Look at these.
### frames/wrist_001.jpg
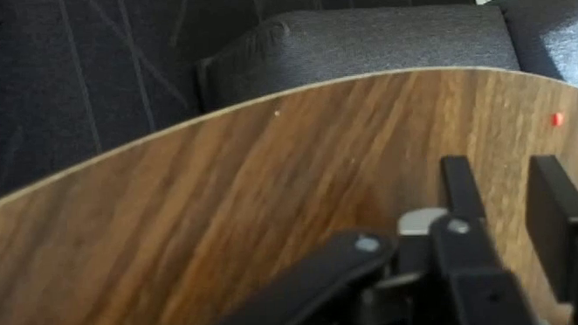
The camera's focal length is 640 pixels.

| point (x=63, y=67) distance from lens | 116.4 centimeters |
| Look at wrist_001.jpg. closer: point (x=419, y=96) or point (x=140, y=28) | point (x=419, y=96) |
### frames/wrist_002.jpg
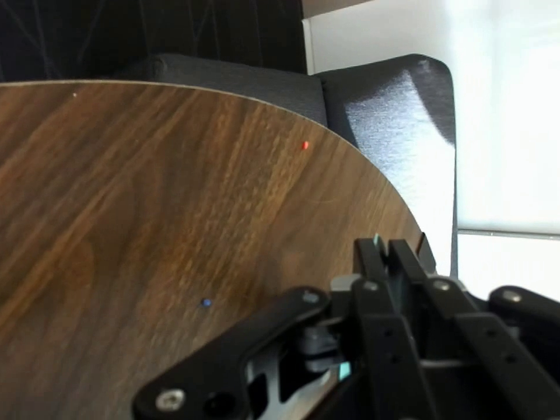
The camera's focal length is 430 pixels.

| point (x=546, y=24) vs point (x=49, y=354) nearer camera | point (x=49, y=354) |
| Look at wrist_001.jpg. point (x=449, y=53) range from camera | 120.4 centimeters |
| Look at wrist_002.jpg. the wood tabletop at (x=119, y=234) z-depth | 16.4 centimeters |
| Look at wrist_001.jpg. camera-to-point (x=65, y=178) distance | 12.6 centimeters |
